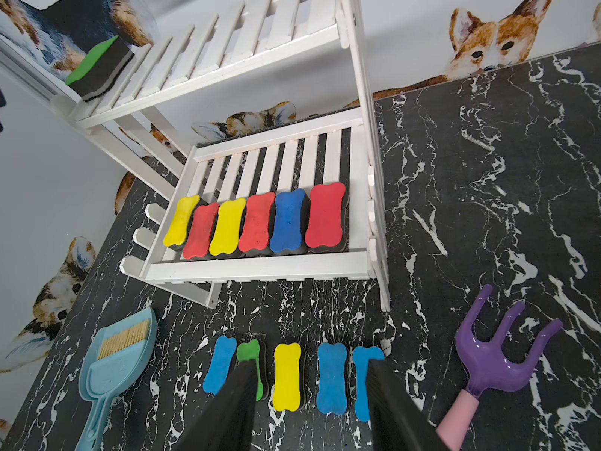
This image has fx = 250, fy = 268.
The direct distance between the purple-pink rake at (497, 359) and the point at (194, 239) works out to 36.0 centimetres.
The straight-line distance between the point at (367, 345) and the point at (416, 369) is 6.1 centimetres.
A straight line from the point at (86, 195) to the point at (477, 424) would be 92.8 centimetres long.
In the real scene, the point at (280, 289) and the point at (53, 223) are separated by 62.1 centimetres, point to point.
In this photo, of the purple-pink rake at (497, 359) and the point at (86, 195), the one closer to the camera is the purple-pink rake at (497, 359).
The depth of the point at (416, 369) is 28.9 centimetres.
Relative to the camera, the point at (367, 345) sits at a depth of 32.1 centimetres.
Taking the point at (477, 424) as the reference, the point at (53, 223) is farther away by 39.3 centimetres.
